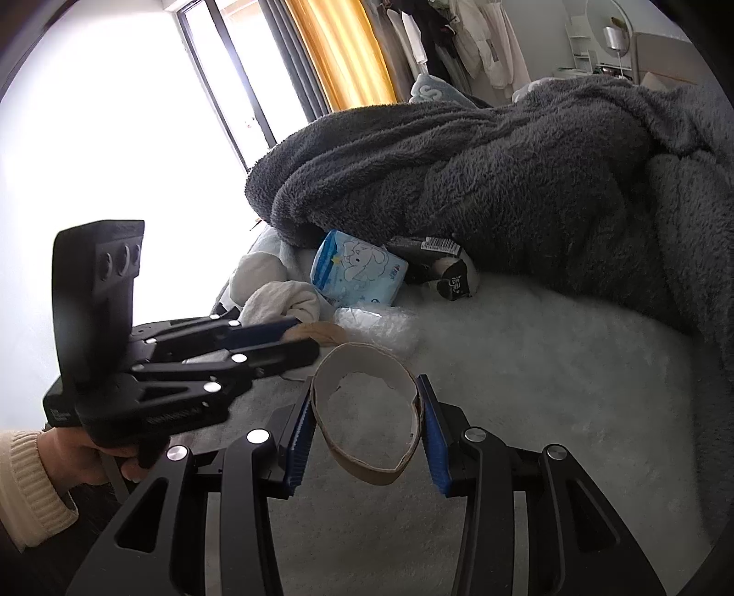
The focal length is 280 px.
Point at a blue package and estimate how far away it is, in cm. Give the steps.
Pixel: (350, 270)
Edges: (314, 258), (396, 293)
Size in the image = sqrt((396 - 314)^2 + (293 - 258)^2) = 89 px
Real size ≈ 7.8 cm
Distance from the camera = focal length * real size / size in the image = 280 * 7.8 / 89 = 24.5 cm
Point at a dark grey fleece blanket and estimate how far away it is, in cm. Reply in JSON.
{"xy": [592, 187], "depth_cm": 13.8}
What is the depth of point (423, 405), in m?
0.10
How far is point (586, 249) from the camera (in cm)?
15.7
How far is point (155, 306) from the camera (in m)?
1.07
